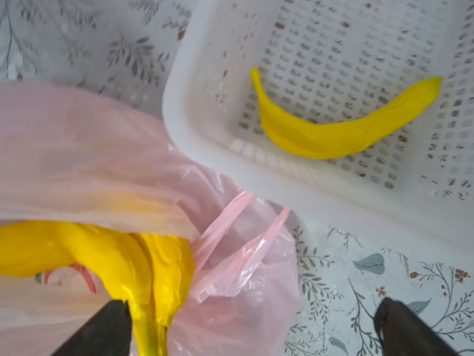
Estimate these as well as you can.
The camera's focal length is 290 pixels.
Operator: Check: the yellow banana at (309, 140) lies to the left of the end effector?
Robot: no
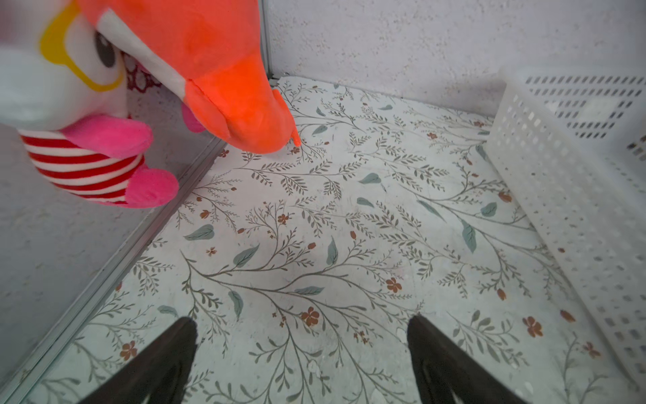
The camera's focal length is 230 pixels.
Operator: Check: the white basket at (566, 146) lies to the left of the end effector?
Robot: no
